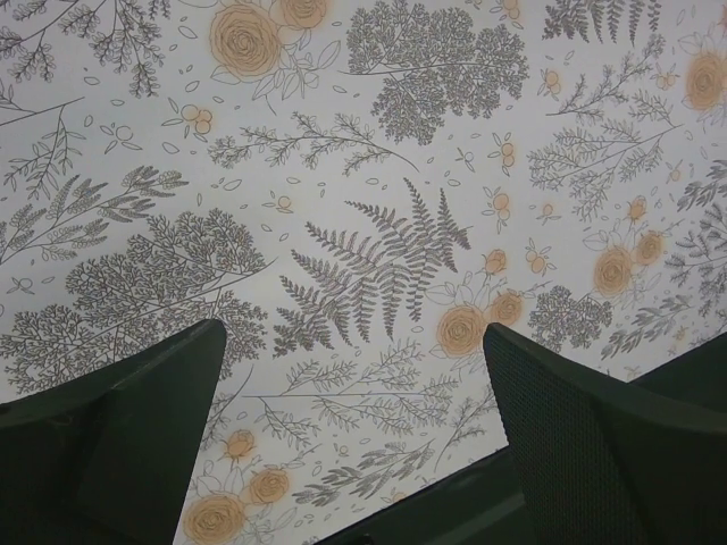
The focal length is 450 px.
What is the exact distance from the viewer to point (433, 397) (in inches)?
13.13

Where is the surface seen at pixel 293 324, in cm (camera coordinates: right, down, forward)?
(-3.9, 3.1, 28.9)

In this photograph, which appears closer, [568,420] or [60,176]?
[568,420]

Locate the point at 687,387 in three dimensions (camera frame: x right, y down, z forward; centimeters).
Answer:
(32.0, 10.7, 42.2)

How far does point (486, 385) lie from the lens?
13.66 inches

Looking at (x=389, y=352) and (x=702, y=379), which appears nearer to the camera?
(x=389, y=352)

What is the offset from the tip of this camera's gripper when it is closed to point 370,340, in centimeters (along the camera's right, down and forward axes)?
(1.3, 2.6, 15.9)

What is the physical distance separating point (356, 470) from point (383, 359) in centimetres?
8.6

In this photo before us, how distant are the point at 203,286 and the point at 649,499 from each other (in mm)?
244

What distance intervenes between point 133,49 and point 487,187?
0.768ft

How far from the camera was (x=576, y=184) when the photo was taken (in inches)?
13.34

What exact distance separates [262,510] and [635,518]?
0.948 ft

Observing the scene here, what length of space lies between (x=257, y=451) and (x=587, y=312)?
0.922 ft

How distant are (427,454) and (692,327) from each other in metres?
0.282

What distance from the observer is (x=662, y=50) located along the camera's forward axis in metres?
0.341

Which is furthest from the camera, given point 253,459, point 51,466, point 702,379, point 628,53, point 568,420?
point 702,379

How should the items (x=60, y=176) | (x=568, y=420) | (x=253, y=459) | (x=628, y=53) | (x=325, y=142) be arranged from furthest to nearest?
1. (x=628, y=53)
2. (x=253, y=459)
3. (x=325, y=142)
4. (x=60, y=176)
5. (x=568, y=420)

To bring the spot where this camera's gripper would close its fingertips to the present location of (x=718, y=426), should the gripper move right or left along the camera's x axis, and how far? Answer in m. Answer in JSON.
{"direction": "right", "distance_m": 0.055}

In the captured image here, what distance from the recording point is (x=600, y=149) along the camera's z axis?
34.0cm

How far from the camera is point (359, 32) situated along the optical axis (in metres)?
0.268

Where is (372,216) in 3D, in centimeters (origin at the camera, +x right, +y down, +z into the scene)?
(1.1, -3.9, 29.2)

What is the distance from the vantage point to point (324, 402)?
0.306m

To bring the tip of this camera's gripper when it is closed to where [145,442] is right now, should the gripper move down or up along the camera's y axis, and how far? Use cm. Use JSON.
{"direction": "down", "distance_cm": 1.8}

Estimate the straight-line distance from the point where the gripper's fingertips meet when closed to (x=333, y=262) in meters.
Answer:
0.144

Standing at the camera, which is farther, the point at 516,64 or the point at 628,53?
the point at 628,53

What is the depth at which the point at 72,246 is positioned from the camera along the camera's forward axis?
0.242 metres

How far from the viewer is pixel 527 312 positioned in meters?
0.346
